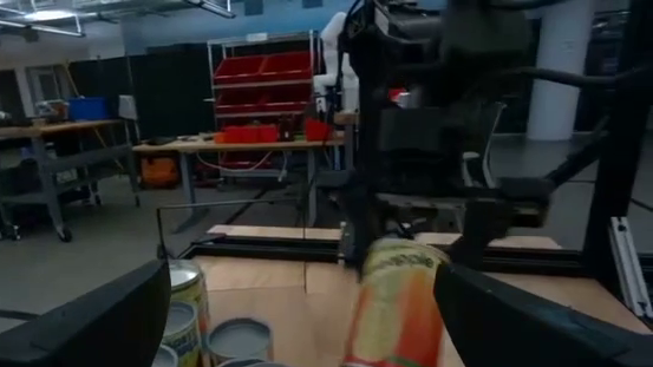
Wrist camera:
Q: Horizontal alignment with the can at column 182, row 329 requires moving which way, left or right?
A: left
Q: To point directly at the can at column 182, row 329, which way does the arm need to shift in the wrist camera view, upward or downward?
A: down
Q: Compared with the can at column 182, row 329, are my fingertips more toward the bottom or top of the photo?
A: top
